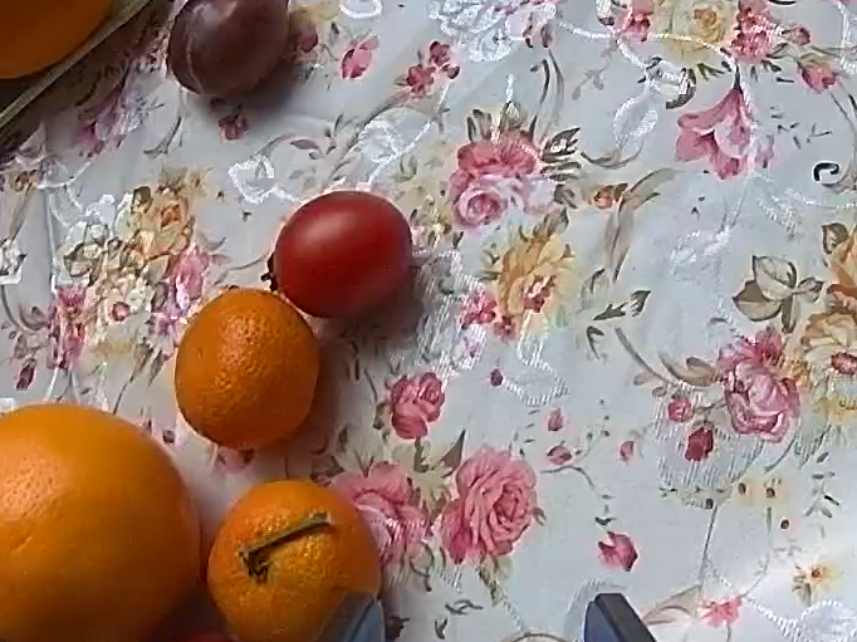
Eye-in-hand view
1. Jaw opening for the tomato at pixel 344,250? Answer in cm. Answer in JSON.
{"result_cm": 3.5}
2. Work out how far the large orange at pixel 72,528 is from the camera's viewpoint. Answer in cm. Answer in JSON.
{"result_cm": 19.6}
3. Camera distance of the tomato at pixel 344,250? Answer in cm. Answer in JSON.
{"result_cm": 22.8}
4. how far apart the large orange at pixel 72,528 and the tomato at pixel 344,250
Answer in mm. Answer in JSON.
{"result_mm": 94}
